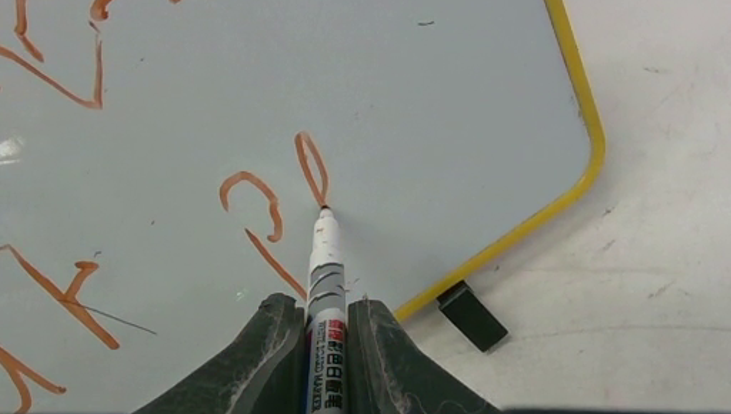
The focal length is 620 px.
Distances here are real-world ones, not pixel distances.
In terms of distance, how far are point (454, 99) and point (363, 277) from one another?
6.8 centimetres

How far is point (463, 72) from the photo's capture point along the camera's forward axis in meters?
0.20

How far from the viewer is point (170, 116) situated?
17.5 cm

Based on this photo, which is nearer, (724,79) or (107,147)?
(107,147)

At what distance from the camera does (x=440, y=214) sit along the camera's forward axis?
217 mm

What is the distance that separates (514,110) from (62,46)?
5.39 inches

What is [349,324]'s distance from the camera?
0.430ft

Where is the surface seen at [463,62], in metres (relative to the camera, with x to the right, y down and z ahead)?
(0.030, -0.045, 0.195)

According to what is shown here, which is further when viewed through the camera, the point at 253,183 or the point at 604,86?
the point at 604,86

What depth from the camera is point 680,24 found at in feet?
0.95

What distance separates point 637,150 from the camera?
0.27 meters

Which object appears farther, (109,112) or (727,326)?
(727,326)

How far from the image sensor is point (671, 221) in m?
0.25

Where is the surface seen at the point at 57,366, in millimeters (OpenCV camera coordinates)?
(-101, 52, 196)

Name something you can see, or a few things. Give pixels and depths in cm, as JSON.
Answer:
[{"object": "grey marker", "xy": [323, 336], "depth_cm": 12.4}, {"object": "whiteboard", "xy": [423, 64], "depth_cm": 19.2}]

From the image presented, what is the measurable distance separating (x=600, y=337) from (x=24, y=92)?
0.680ft

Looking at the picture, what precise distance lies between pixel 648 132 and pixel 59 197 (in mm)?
230

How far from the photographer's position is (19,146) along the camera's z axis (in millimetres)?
165
